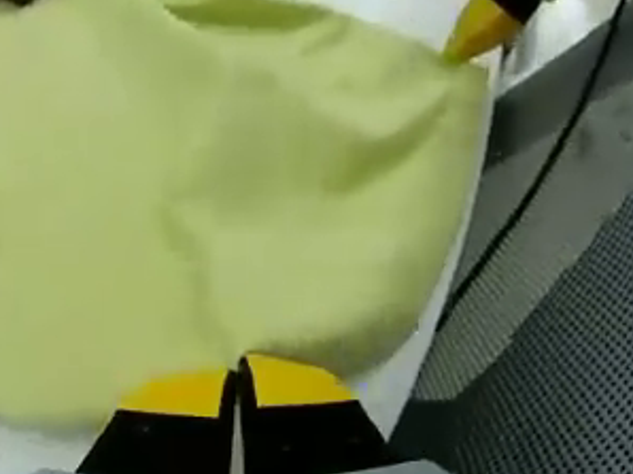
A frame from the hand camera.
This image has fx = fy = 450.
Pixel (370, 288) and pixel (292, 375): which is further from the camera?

pixel (370, 288)

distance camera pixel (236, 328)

About 17.9 centimeters from the camera.

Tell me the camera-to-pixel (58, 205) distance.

18.7 centimeters from the camera.

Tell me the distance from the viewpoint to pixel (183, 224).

Close to 19.8 centimeters.

